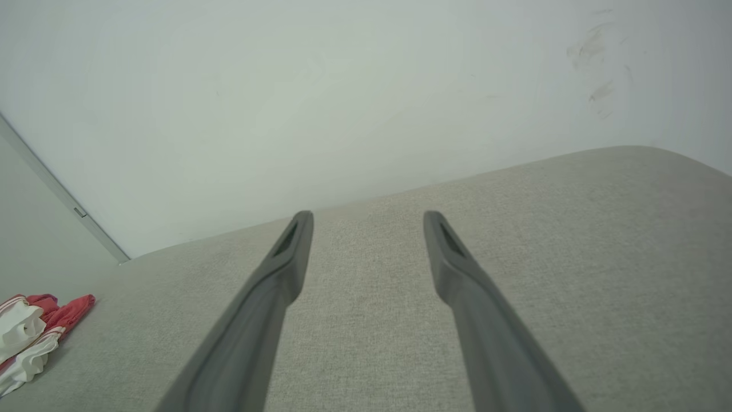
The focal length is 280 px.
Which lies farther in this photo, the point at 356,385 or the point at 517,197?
the point at 517,197

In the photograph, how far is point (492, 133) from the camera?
59.5cm

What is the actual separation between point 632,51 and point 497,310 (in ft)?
2.283

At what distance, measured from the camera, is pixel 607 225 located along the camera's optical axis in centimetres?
27.3

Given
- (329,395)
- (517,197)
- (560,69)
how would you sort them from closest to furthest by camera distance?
(329,395) < (517,197) < (560,69)

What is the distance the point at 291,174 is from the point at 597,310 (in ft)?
2.087

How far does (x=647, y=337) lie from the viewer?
18.1 cm

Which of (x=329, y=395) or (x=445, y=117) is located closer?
(x=329, y=395)

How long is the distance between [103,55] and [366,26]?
24.13 inches

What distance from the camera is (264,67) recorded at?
58.4cm

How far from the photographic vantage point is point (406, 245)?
13.29 inches

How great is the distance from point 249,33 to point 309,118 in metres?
0.202

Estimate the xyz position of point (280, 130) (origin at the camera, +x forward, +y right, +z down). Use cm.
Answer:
(64.9, -19.6, -16.8)

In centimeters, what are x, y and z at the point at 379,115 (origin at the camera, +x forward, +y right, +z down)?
(60.5, 3.2, -18.8)

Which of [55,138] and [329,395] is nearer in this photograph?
[329,395]

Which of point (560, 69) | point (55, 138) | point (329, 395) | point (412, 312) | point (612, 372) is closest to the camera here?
point (612, 372)

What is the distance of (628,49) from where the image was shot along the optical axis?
0.485 m

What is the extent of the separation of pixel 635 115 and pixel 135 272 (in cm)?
106.0

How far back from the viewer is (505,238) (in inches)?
11.73

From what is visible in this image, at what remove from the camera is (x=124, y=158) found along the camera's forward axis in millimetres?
743

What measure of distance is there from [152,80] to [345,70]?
1.488ft

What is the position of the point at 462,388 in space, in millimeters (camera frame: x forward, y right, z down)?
(193, 70, 133)

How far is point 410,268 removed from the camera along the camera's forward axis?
30.3 cm
